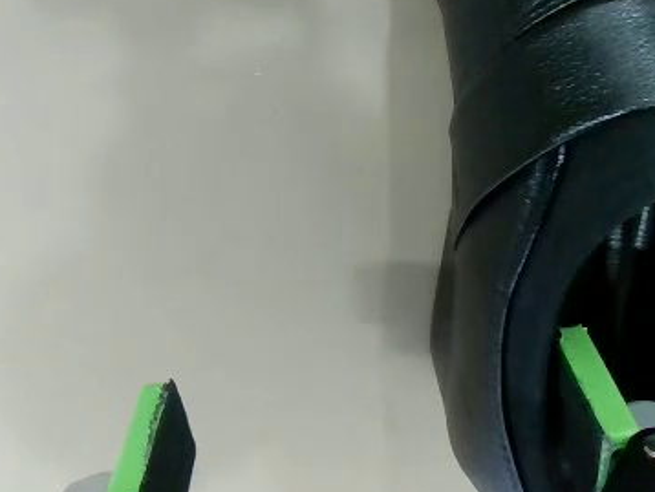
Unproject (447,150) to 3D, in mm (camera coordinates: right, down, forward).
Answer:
(37, -29, 202)

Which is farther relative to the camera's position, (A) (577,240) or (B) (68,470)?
(B) (68,470)

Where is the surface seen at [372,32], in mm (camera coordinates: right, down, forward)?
(14, -61, 184)

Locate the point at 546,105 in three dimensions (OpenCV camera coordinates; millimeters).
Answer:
(40, -25, 115)

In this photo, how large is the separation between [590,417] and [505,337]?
28mm

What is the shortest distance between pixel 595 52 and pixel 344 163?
10.1cm

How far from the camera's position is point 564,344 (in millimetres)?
136

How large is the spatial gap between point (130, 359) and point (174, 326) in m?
0.021

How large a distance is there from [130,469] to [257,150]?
11.0 centimetres

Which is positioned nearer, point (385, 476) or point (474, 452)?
point (474, 452)

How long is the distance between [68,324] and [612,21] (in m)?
0.185

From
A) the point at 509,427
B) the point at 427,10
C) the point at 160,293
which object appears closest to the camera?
the point at 509,427

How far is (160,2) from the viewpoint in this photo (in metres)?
0.173

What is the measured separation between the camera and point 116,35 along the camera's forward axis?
175mm

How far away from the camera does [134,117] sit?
0.186 metres

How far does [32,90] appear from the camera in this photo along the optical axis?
178 mm

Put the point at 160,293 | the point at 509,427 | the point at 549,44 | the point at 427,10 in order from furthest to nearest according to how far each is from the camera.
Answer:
the point at 160,293 → the point at 427,10 → the point at 509,427 → the point at 549,44

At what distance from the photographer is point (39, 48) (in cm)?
17.4

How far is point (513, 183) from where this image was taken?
0.408 ft

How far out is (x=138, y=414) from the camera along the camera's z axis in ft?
0.407

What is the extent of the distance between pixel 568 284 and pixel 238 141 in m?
0.108

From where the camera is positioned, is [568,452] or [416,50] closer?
[568,452]

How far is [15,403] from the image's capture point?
0.222 m
